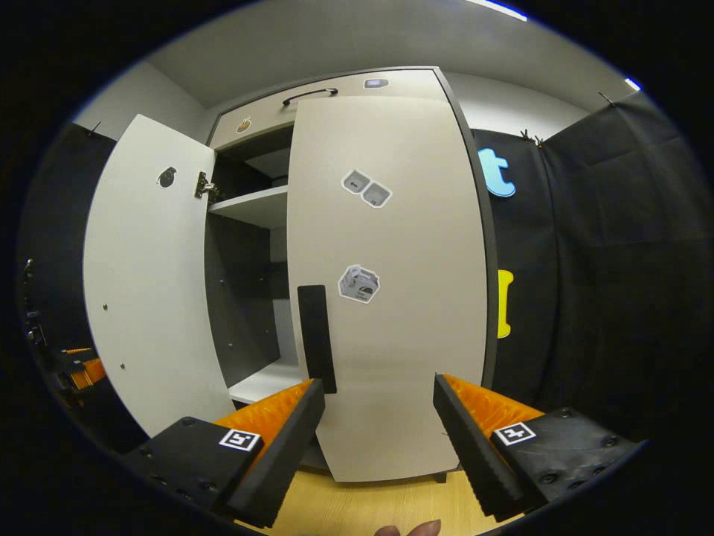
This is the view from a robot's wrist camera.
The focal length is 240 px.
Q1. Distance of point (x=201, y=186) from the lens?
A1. ~38.3 cm.

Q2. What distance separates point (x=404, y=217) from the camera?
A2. ~30.0 cm.

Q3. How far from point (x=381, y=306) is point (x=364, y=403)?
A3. ~17.0 cm.

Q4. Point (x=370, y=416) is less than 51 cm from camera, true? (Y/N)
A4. Y.

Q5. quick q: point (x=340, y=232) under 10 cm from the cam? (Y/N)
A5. N.

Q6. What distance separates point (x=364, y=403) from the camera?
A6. ~29.6 cm.

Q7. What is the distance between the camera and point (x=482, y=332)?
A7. ~27.2 cm.

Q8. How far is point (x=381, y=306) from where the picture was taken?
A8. ~30.0 cm.

